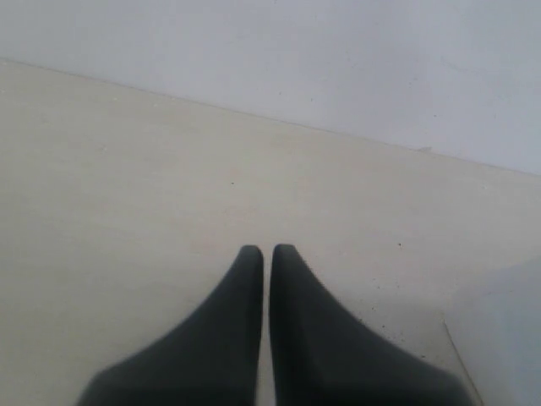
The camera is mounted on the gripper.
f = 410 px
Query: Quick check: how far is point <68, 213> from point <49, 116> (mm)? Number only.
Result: 186
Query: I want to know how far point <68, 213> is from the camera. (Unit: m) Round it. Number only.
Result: 0.37
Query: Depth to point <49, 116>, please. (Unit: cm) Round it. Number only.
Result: 50
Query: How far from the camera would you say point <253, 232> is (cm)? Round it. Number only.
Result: 41
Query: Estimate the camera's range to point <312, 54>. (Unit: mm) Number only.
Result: 589
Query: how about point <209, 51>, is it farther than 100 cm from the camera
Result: No
